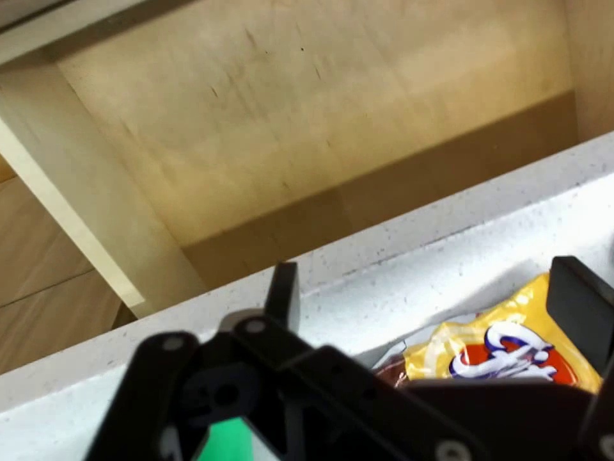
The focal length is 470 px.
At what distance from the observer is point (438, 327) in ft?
0.82

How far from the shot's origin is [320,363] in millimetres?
94

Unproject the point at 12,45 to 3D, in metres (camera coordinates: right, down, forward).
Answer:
(-0.134, -0.084, 0.223)

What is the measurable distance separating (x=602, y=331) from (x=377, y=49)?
260mm

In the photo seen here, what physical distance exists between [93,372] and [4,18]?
0.18 metres

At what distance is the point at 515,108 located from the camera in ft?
1.16

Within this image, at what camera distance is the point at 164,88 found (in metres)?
0.34

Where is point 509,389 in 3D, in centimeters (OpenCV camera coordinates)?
(4.1, 3.2, 9.3)

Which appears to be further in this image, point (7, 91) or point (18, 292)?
point (18, 292)

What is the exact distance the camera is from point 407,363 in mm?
246

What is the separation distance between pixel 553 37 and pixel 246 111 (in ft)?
0.75

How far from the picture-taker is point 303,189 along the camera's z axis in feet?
1.27

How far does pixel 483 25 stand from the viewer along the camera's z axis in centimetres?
32.3

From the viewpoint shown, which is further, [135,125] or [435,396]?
[135,125]

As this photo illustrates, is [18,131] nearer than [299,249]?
Yes

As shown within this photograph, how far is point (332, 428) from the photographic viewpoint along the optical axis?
84 mm

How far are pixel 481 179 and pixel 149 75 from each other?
0.869 ft

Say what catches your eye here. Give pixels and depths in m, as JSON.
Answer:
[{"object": "snack bag", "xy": [508, 348], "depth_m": 0.234}]
